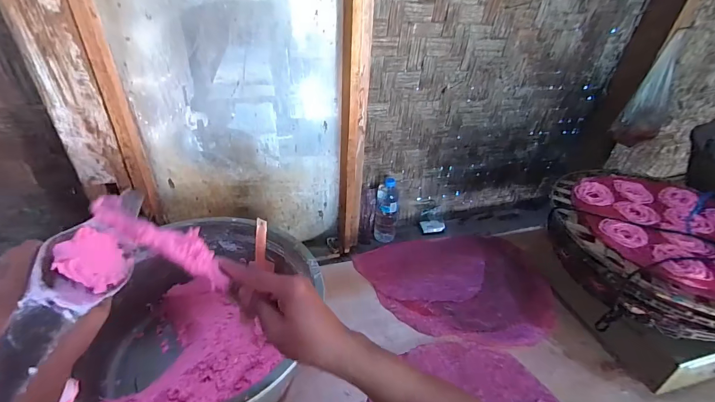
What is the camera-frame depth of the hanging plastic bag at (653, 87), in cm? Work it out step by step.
Opposite edges: (685, 31), (614, 138)
Physical size across the view ~ 37.7 cm
Size in the image = sqrt((685 - 614)**2 + (138 - 31)**2) = 128 px
Focal length ~ 340 px
Distance = focal length * physical size / size in the image = 340 * 37.7 / 128 = 100.1 cm
